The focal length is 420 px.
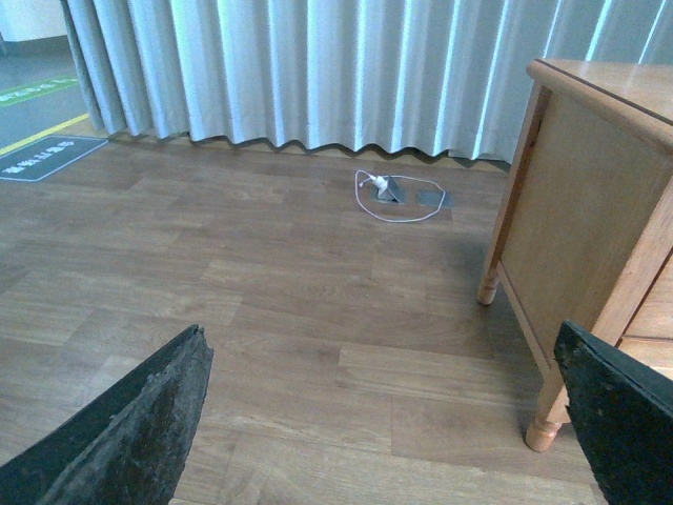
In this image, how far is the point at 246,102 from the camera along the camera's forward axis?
172.7 centimetres

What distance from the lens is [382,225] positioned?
4.266 ft

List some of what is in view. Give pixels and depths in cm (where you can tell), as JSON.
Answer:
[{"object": "white cord", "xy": [390, 219]}, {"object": "wood floor", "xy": [263, 305], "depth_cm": 96.7}]

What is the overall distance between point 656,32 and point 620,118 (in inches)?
49.04

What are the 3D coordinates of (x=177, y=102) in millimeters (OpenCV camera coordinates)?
(-678, -662, 1774)

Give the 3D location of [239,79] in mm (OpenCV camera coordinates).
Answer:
(-389, -714, 1666)

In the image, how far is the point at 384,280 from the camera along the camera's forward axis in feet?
3.487

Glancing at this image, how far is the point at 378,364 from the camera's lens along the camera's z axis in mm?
826

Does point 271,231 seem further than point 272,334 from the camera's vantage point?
Yes

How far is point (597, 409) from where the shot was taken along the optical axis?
0.083 metres

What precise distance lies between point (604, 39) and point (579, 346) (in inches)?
67.79

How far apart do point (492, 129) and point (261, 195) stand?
0.978m

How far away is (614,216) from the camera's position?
48.0 centimetres

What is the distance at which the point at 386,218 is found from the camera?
1.341 metres

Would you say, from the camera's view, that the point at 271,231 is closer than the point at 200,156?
Yes

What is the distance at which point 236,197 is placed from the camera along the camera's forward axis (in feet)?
4.695

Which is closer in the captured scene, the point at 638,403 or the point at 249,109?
the point at 638,403

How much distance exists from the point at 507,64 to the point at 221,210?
3.848 ft
